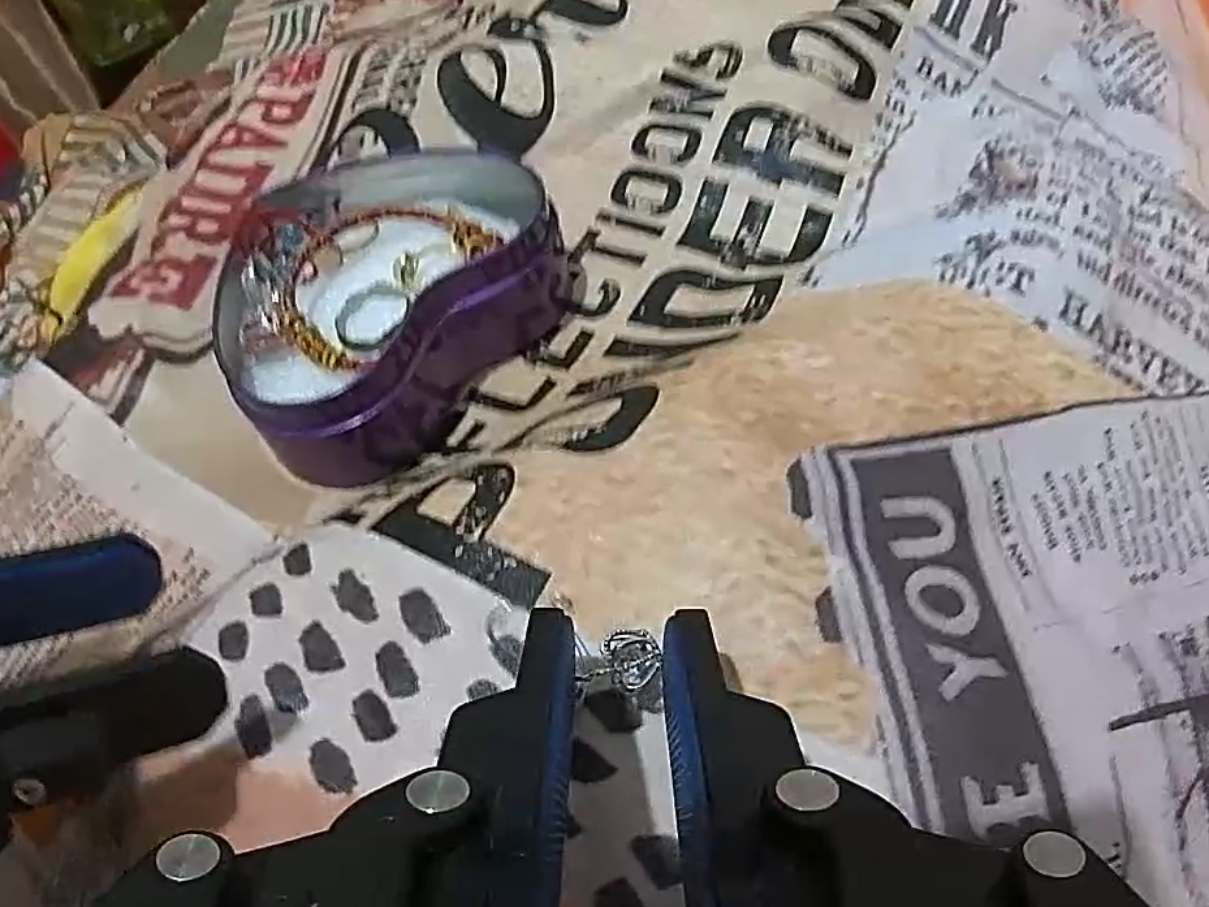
Could you tell me whether the purple-rimmed tray would fit into a gap 80 mm wide? no
What distance separates the purple-rimmed tray from the camera? Measure in mm. 189 mm
